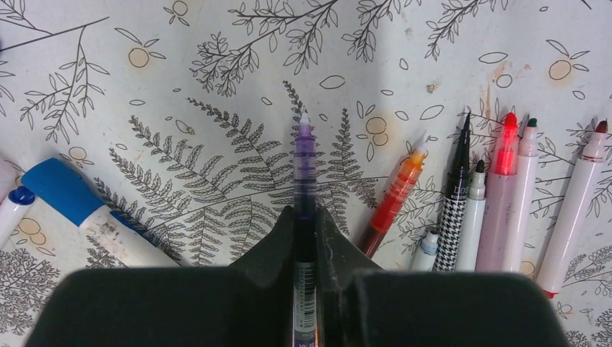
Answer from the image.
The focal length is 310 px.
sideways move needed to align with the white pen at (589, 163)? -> Around 123 mm to the right.
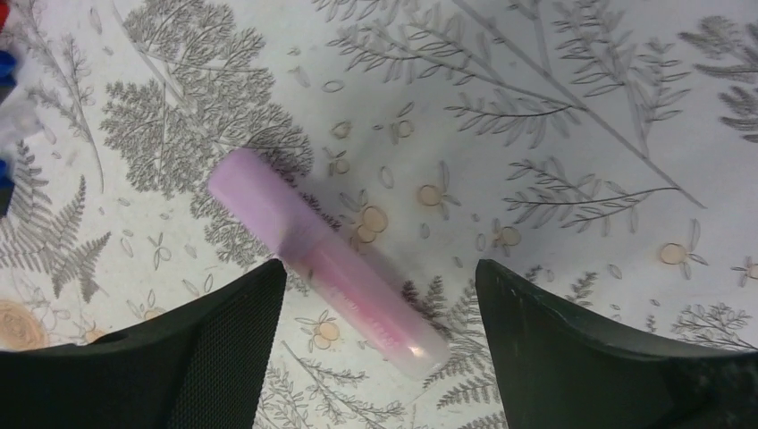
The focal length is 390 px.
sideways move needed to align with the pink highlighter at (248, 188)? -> Around 48 mm to the left.
